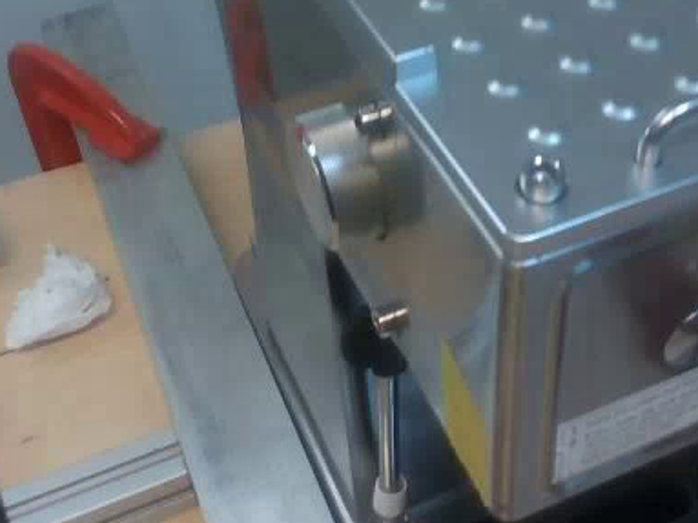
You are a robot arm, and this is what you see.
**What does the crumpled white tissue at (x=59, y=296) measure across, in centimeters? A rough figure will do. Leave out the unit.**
4

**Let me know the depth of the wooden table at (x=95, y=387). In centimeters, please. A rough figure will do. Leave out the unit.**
59

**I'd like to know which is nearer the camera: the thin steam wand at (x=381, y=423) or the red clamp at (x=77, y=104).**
thin steam wand

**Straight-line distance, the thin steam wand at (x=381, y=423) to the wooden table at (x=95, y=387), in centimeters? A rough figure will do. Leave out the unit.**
24

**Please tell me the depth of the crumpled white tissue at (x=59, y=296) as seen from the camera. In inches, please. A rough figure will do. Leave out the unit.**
24

